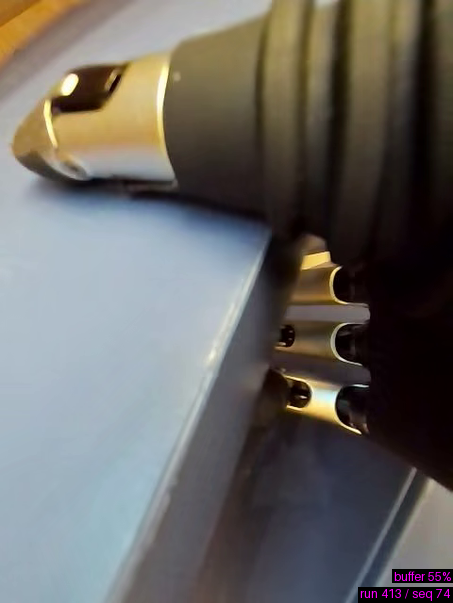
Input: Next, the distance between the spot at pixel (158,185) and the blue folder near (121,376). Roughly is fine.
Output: approximately 5 centimetres
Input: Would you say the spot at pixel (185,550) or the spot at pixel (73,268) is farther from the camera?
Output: the spot at pixel (73,268)
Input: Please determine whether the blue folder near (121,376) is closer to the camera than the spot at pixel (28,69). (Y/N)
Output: Y
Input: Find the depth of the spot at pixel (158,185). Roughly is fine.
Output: approximately 8 centimetres
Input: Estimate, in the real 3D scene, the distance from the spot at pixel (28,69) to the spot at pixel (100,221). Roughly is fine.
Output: approximately 18 centimetres
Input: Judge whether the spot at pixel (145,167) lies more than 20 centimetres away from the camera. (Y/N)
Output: N
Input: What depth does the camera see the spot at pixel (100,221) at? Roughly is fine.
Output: approximately 9 centimetres
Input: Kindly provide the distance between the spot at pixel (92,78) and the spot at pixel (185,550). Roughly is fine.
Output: approximately 11 centimetres
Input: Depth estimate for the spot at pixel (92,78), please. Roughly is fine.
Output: approximately 7 centimetres
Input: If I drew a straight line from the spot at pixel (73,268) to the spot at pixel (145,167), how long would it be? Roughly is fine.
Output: approximately 4 centimetres
